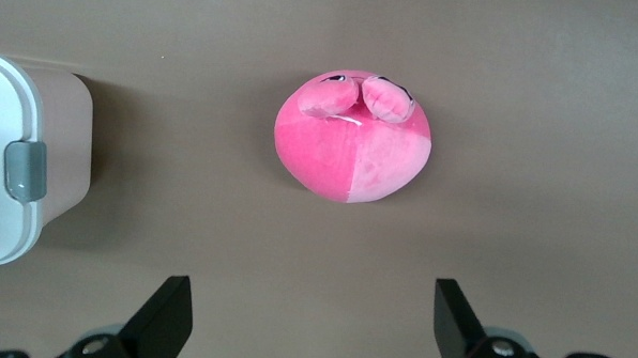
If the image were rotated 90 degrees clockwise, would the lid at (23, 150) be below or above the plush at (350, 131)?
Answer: above
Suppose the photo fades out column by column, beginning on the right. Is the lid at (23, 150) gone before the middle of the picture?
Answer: no
